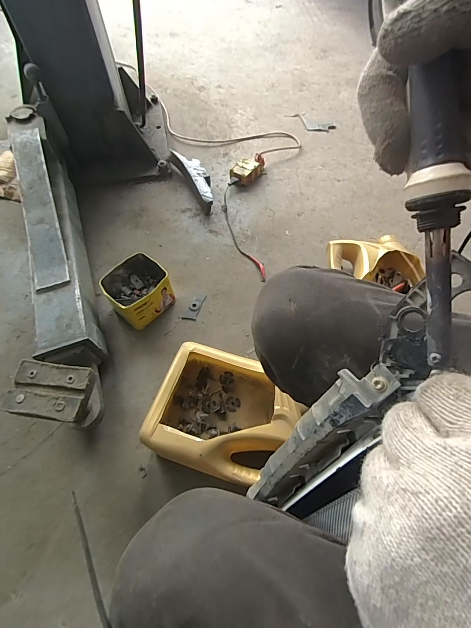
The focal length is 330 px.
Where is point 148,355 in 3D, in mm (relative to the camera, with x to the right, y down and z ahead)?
(-193, 92, 722)

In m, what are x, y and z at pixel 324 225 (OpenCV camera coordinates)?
(0.254, -0.250, 0.925)

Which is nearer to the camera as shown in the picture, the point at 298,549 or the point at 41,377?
the point at 298,549

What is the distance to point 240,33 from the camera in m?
1.675

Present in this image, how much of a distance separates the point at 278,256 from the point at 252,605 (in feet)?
2.510

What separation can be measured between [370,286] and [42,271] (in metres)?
0.674

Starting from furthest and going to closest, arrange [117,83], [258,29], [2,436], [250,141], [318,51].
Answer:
[258,29] → [318,51] → [250,141] → [117,83] → [2,436]

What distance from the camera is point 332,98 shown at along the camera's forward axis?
1.309 meters

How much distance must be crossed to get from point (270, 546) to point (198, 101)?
4.938 feet

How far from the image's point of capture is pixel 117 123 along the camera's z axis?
989 millimetres

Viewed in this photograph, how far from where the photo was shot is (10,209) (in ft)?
3.280

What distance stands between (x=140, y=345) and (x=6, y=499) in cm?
35.9

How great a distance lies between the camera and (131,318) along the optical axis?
72.9 cm

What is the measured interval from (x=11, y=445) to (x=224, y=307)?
0.515m

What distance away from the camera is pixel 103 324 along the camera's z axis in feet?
2.549

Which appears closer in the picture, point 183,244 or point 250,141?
point 183,244

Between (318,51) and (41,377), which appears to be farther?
(318,51)

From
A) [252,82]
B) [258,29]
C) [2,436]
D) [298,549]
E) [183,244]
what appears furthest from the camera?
[258,29]

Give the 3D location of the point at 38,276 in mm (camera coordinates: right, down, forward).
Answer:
(-418, -79, 692)

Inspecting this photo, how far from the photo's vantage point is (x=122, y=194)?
1017mm

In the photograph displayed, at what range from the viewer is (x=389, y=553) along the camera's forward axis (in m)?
0.104

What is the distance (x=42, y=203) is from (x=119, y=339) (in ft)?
1.204

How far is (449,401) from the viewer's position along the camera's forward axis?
12.1cm
